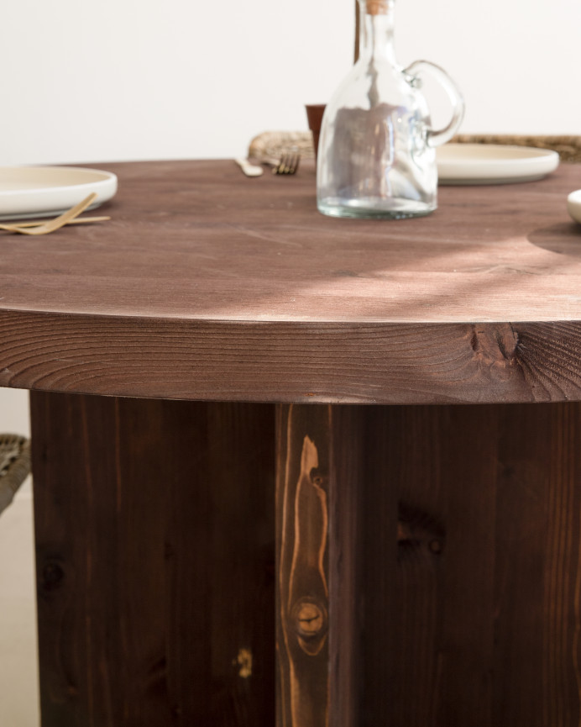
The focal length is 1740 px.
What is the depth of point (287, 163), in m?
2.184
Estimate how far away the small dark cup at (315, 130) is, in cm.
199.0
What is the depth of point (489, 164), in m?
2.005
